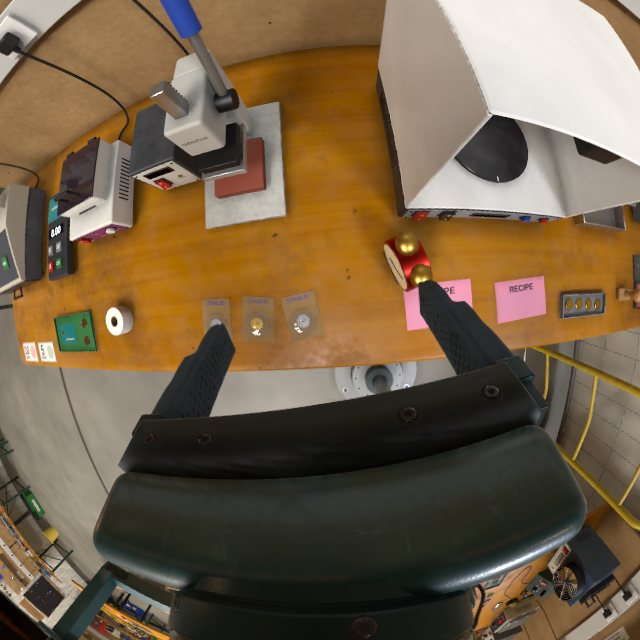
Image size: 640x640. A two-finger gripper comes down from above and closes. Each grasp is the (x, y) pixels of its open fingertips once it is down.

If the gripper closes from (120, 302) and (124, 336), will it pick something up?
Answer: Yes

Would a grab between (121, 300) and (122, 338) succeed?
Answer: Yes

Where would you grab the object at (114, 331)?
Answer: [[119, 302], [125, 337]]

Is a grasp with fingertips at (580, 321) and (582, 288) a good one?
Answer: Yes

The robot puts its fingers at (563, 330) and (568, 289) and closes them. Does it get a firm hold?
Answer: No

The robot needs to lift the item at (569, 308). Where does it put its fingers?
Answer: [[582, 320], [583, 288]]

